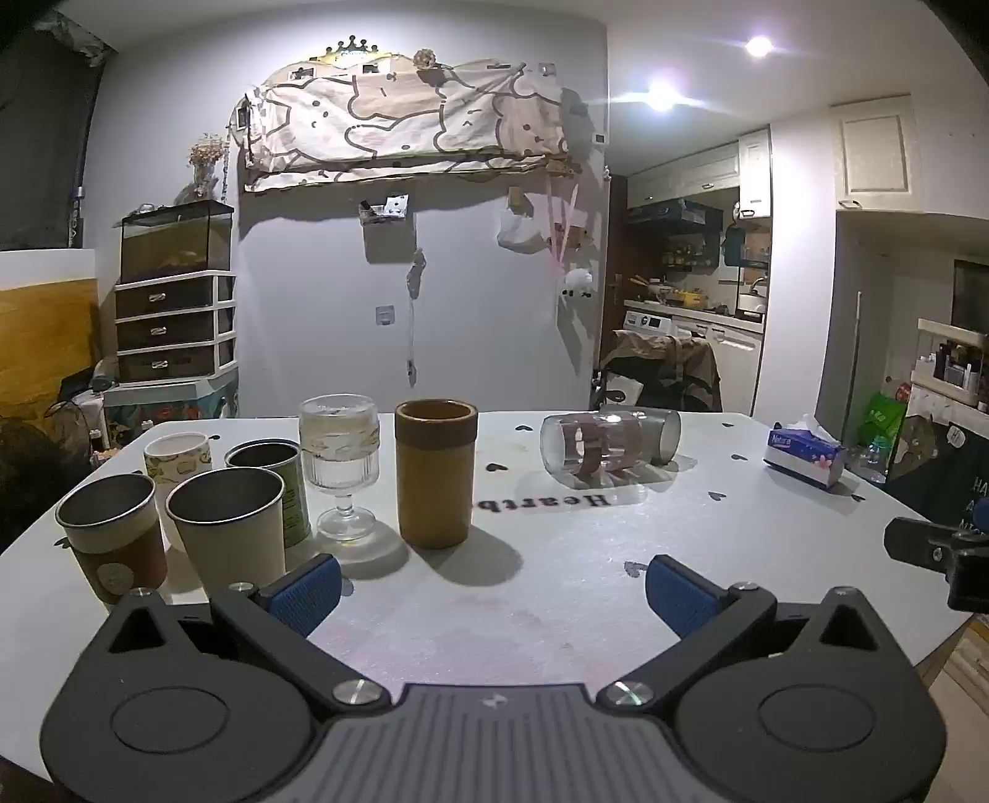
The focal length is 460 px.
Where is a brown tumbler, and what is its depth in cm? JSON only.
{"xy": [434, 430], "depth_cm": 36.9}
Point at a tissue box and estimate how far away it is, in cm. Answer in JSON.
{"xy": [798, 453], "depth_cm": 56.7}
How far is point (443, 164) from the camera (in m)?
1.112
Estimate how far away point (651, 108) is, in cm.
173.6
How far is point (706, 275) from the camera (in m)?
2.903
